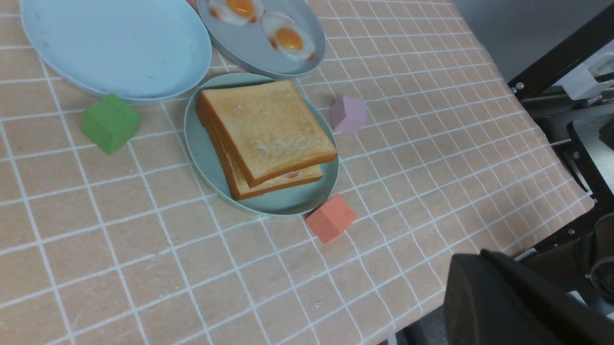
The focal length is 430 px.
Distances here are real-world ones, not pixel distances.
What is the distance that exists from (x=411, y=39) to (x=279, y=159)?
476mm

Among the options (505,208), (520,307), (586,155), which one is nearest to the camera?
(520,307)

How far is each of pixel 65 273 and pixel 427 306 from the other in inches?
14.97

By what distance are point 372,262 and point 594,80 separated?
2.863 ft

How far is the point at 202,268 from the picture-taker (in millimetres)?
401

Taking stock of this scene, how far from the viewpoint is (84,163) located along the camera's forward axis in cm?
39.3

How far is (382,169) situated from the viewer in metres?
0.588

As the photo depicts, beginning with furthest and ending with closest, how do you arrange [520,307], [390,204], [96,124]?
1. [390,204]
2. [96,124]
3. [520,307]

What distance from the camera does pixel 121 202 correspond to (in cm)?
39.3

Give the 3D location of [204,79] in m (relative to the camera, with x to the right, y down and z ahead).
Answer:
(-0.123, -0.115, 0.508)

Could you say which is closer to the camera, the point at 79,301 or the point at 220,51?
the point at 79,301

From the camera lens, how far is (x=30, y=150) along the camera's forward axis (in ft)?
1.232

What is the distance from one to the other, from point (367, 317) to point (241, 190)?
7.54 inches

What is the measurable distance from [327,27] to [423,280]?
40.9cm

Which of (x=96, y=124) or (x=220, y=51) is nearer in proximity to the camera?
(x=96, y=124)

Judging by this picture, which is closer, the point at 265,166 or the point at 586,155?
the point at 265,166

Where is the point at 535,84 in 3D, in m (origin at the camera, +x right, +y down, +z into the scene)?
(0.513, -0.214, 0.990)

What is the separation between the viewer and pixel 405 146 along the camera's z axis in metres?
0.637

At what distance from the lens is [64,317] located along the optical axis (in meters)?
0.330

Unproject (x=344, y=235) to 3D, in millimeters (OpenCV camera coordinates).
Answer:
(41, 67, 502)

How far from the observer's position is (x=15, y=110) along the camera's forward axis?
0.384m

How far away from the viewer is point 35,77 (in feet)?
1.339

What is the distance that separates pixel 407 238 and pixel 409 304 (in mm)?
85
